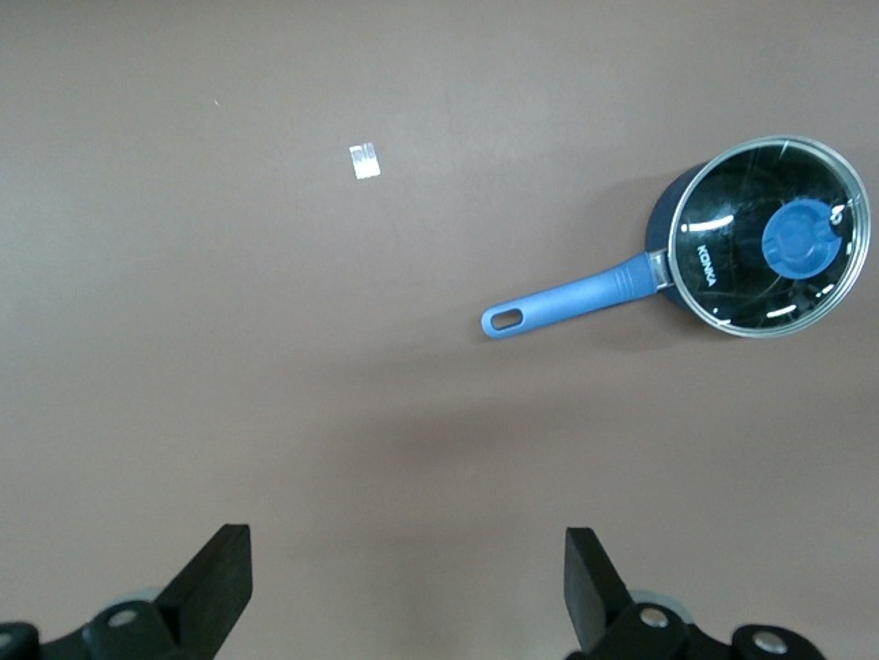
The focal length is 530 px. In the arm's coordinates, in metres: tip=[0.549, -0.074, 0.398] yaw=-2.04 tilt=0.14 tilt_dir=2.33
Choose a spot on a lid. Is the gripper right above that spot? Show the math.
Lid: at (771, 226)
Going straight down, the gripper lands at: (451, 312)
Error right in the image ≈ 0.256 m
Error up in the image ≈ 0.087 m
Image right, in the arm's axes = (cos(yaw), sin(yaw)) = (cos(-2.04), sin(-2.04)) = (-0.452, -0.892)
Image up, in the arm's axes = (-sin(yaw), cos(yaw)) = (0.892, -0.452)
Move = error right · image right + error up · image up = 0.256 · (-0.452, -0.892) + 0.087 · (0.892, -0.452) = (-0.038, -0.268) m
Target = tip + move = (0.549, -0.074) + (-0.038, -0.268) = (0.511, -0.342) m
Length of the move = √((-0.038)² + (-0.268)²) = 0.271 m
Lined up (within 0.02 m)? 0.271 ≥ 0.02, so no
